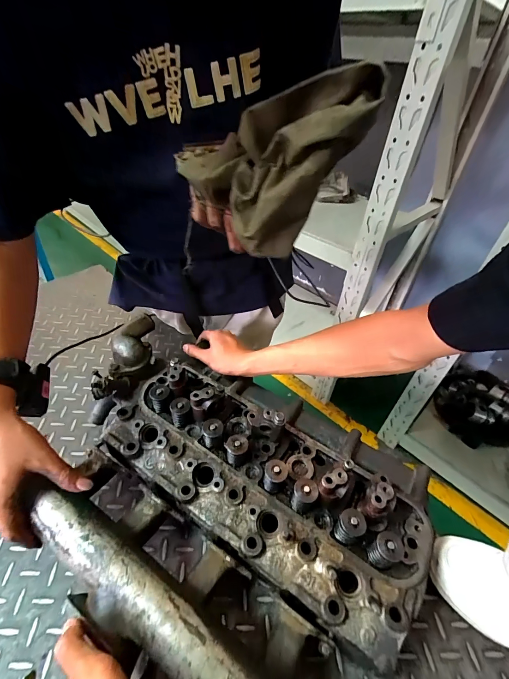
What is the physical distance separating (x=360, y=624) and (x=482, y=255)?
1.643 m

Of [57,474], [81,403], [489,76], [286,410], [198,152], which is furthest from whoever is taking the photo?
[489,76]

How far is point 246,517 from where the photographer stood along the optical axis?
0.410m

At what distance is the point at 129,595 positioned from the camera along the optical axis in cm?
30.8

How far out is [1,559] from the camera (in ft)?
1.362

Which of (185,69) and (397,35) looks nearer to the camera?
(185,69)

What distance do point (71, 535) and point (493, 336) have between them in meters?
0.477

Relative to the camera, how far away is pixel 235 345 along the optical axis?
1.871 ft

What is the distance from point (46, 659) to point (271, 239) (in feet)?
1.690

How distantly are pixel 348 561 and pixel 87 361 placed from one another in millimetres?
604

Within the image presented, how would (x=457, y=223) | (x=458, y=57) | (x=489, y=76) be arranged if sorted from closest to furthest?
(x=458, y=57), (x=489, y=76), (x=457, y=223)

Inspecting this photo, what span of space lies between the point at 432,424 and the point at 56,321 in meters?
1.411

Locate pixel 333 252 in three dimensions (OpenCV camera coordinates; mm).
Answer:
(270, -300, 1076)

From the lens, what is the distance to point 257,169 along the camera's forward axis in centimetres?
22.8

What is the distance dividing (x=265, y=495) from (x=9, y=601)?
33.7cm

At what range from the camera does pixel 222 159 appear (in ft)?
0.816

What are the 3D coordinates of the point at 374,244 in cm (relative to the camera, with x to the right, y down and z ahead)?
(38.5, -30.3, 100.2)

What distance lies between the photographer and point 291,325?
5.667 ft

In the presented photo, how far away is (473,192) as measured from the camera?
1.261 metres

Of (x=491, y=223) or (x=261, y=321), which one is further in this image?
(x=491, y=223)

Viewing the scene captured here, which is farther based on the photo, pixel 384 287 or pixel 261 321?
pixel 384 287

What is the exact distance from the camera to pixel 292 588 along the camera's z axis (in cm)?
36.0

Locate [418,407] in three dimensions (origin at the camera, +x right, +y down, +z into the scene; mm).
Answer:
(638, 265, 1217)
